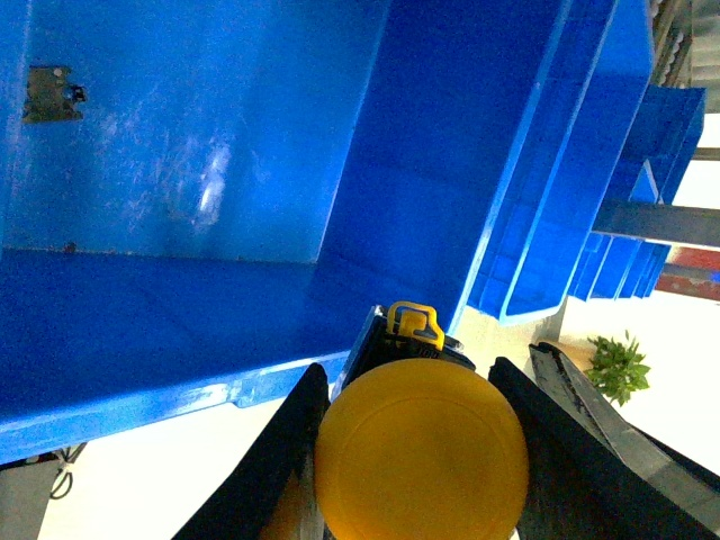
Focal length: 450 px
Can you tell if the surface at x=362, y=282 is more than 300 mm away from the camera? Yes.
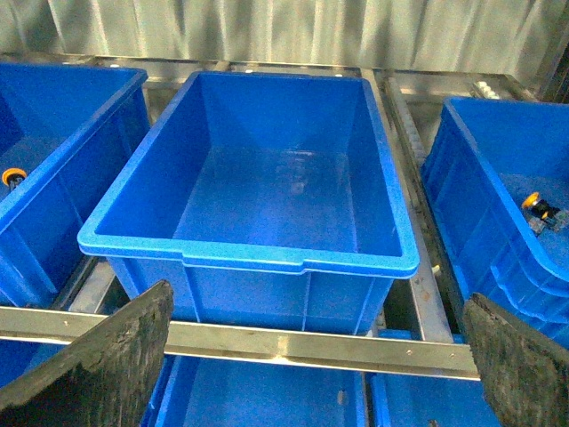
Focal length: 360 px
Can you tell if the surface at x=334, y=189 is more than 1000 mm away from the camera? No.
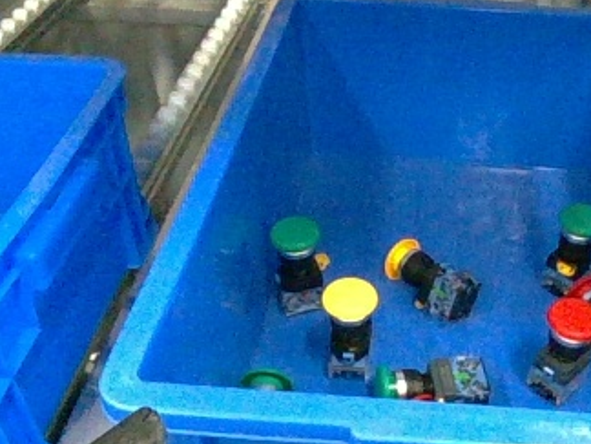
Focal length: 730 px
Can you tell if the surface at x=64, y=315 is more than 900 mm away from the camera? No.
